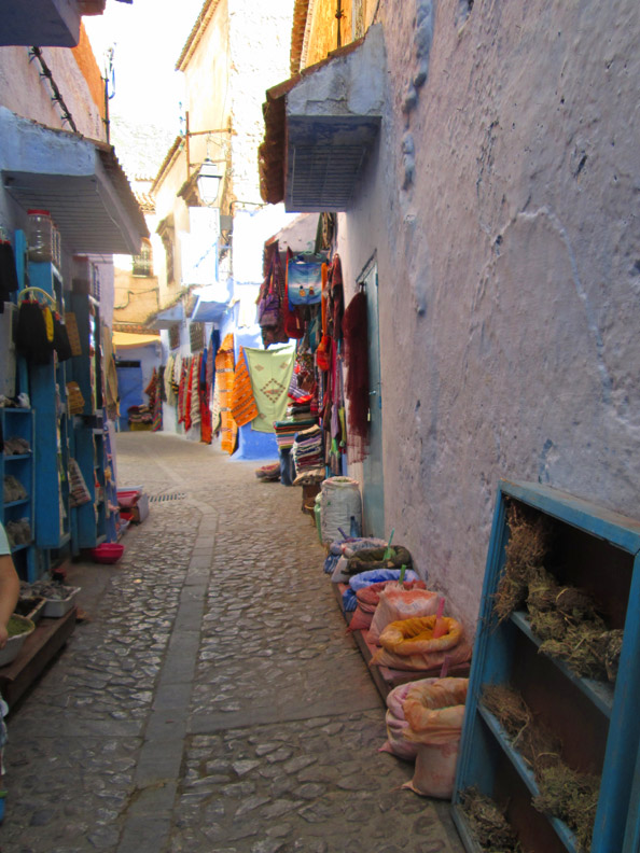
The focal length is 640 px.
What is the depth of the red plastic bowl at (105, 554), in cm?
643.4
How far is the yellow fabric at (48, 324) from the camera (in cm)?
506.2
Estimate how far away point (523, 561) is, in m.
2.127
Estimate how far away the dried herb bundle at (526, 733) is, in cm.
213.7
